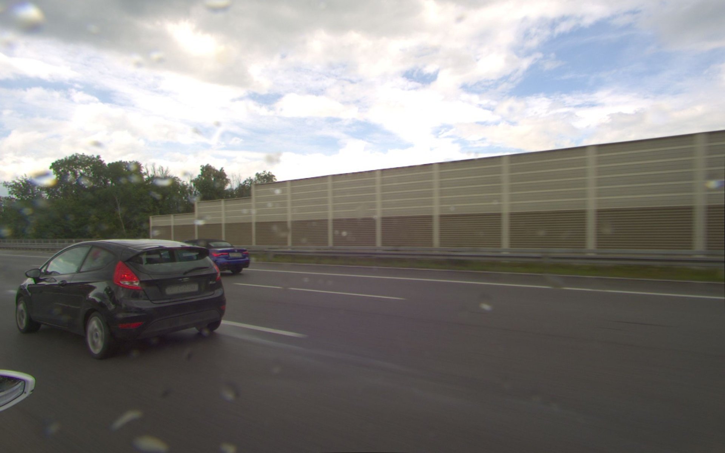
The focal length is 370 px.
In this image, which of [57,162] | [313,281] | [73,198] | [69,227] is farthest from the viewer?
[57,162]

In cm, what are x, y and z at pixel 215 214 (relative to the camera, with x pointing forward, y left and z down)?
(3395, 1348, -164)

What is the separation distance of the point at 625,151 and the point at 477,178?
6918 millimetres

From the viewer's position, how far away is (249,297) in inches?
173

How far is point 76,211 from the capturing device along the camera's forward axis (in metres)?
62.5

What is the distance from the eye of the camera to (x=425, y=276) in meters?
13.6

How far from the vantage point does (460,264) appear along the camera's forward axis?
2039 cm

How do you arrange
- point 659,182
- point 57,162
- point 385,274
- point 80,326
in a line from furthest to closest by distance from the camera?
point 57,162 → point 659,182 → point 385,274 → point 80,326

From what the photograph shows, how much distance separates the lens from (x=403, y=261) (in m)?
22.3

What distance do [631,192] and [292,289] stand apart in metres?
16.5

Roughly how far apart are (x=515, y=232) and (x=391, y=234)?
755 centimetres

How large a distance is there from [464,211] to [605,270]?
850 centimetres

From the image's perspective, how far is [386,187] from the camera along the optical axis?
24263 mm

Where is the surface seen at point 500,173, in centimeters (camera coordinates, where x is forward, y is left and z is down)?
(2042, -756, -315)

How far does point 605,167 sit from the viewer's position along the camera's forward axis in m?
17.9

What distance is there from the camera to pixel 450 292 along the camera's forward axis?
9809 millimetres

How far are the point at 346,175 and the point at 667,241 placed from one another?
59.0ft

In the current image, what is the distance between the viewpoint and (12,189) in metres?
69.4

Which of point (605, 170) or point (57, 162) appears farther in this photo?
point (57, 162)

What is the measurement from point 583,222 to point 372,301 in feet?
47.4

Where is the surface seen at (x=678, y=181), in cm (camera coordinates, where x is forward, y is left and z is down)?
(1643, -1399, -223)

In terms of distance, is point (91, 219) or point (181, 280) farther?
point (91, 219)

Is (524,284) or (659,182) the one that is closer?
(524,284)
